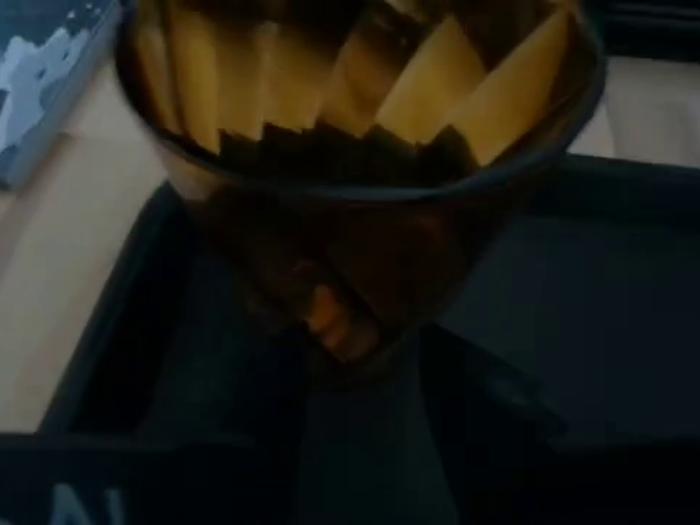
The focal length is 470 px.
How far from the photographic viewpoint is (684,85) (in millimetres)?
267

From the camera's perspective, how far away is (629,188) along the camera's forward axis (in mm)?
199

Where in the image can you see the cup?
(355, 146)

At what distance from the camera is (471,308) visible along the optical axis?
7.23 inches

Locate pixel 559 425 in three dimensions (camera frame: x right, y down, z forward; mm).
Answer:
(28, 22, 65)

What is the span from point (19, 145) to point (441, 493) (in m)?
0.233

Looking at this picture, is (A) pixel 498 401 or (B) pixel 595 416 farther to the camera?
(B) pixel 595 416

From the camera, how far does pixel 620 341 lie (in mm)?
180

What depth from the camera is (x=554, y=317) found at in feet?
0.602

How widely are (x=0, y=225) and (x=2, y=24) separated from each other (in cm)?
14.8

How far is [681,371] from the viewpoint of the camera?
174 millimetres

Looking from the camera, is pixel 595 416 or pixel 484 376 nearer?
pixel 484 376

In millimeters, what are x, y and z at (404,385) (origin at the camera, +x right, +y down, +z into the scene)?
(19, 43, 164)

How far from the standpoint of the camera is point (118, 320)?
0.497 ft

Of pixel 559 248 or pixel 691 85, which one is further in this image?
pixel 691 85

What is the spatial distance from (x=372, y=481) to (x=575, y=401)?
7.6 centimetres

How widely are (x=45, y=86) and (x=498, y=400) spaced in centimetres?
26.7

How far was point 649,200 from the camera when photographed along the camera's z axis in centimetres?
20.1
